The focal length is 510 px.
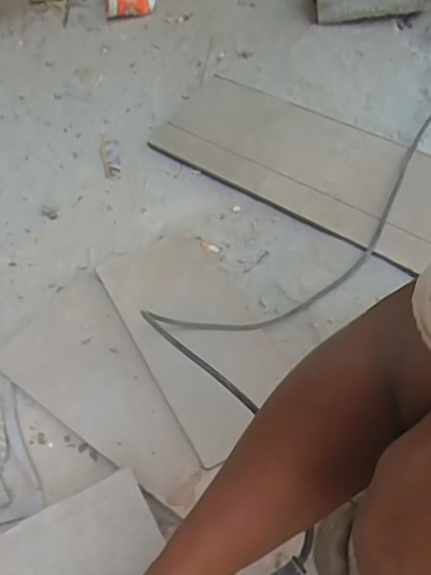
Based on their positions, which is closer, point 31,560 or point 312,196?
point 31,560

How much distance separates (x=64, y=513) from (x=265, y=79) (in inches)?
29.31

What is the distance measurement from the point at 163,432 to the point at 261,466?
288 millimetres

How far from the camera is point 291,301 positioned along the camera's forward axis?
66.8 centimetres

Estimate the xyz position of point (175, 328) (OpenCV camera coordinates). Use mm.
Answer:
(-50, 51, 628)

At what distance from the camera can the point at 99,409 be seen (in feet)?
1.92

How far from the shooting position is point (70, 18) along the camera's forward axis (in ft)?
3.64

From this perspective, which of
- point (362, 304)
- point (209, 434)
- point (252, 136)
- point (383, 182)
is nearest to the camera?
point (209, 434)

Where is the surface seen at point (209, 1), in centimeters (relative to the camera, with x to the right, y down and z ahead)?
(-1.4, -57.8, 108.7)

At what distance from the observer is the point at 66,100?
37.14 inches

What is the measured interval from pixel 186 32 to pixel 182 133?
0.31 meters

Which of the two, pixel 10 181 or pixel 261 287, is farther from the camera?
pixel 10 181

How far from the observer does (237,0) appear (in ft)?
3.54

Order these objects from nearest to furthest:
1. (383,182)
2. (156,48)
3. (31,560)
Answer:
(31,560), (383,182), (156,48)

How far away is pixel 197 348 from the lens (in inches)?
24.62

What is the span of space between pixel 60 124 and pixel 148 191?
24.2cm

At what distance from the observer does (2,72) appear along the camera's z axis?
3.325 feet

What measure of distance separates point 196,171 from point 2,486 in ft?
1.75

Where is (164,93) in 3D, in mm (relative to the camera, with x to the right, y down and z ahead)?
(-95, -355, 966)

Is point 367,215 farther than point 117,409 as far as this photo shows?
Yes

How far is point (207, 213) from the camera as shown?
761 mm

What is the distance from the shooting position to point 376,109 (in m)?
0.82

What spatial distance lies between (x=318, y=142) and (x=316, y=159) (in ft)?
0.10
